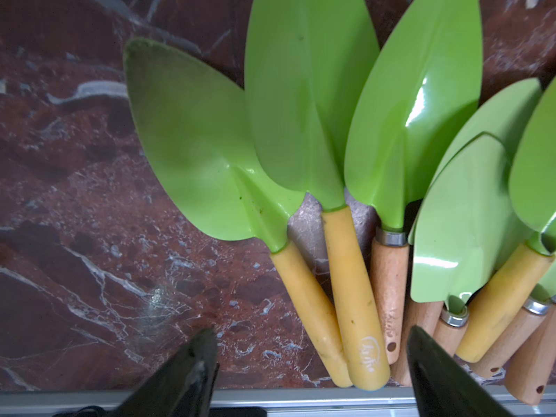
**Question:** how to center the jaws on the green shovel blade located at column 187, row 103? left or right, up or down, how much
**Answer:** Needs 57 mm to the left and 79 mm up to point at the green shovel blade located at column 187, row 103.

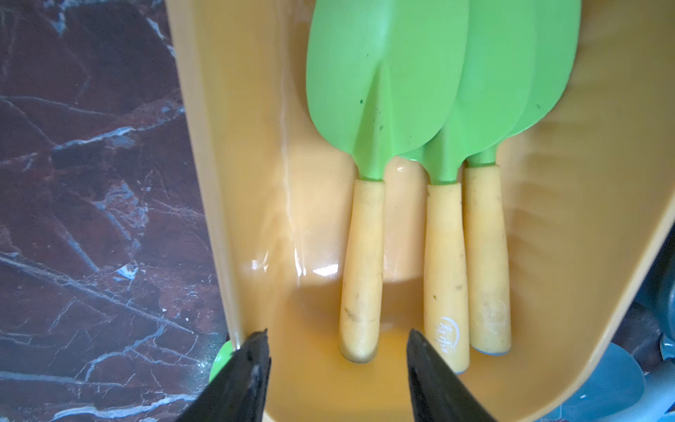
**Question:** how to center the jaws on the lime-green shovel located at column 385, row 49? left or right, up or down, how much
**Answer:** Needs 21 mm to the right and 100 mm up to point at the lime-green shovel located at column 385, row 49.

